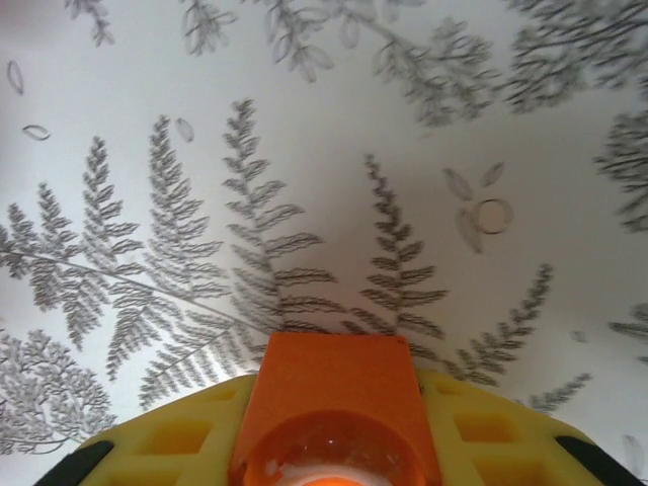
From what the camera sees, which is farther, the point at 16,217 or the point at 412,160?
the point at 16,217

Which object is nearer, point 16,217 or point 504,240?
point 504,240

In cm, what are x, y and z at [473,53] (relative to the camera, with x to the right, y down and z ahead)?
(2.7, -3.5, 7.2)

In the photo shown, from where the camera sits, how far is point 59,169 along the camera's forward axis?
0.314 ft

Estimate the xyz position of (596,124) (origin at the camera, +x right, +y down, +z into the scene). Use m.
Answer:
(0.050, -0.022, 0.072)

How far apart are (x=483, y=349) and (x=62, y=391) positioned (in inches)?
4.83

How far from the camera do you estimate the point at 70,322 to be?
111 mm

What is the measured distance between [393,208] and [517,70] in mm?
34

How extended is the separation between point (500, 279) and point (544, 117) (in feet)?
0.110

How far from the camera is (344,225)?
0.087m

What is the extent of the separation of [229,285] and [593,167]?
0.082 meters

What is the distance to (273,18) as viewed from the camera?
7.6 centimetres

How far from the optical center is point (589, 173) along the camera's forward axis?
0.245 ft

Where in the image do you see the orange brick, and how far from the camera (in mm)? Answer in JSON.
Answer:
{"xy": [334, 385], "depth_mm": 78}

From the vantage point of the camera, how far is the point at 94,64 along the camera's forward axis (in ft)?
0.282

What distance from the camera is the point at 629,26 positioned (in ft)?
0.219

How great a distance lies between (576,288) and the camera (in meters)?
0.082

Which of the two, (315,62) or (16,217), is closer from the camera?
(315,62)
